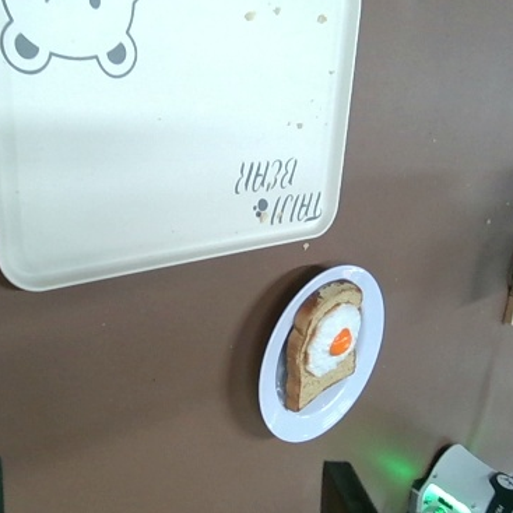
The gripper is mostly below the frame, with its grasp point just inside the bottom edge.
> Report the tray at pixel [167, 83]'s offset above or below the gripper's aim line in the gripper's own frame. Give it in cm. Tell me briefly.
Should be 20.0 cm up.
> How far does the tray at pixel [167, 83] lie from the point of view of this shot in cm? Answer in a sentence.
Its depth is about 43.7 cm.
